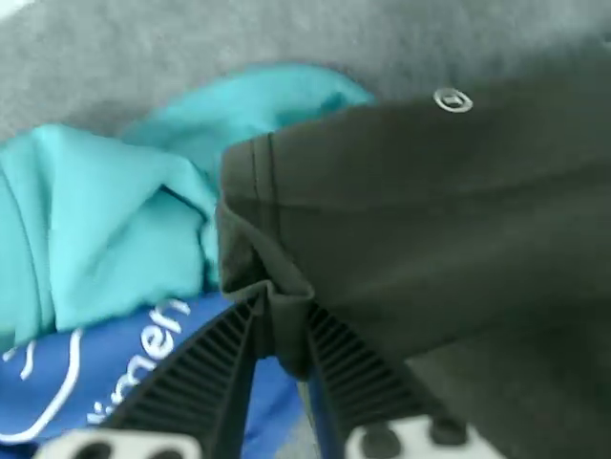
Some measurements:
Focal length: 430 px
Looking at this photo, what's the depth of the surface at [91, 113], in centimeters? 24.1cm or so.
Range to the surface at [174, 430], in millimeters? 79mm, roughly.
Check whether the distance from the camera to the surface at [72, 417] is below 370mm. yes
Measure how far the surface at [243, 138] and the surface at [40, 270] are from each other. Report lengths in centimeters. Estimated: 11.1cm.
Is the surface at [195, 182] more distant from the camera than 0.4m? no
